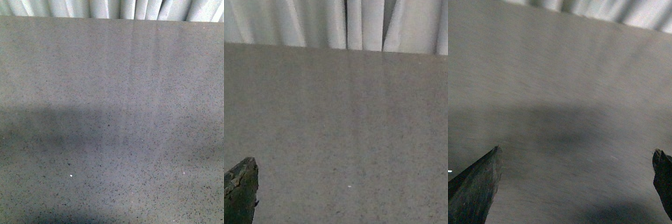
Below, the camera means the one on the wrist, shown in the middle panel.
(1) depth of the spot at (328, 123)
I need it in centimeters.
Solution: Roughly 48.6 cm.
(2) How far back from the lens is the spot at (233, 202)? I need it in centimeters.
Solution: Roughly 8.7 cm.
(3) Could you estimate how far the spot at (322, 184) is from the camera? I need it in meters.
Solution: Roughly 0.391 m.
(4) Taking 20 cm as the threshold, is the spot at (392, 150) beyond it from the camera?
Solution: Yes.
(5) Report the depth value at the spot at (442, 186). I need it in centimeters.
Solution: Roughly 37.0 cm.
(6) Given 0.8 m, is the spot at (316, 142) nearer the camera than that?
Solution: Yes.
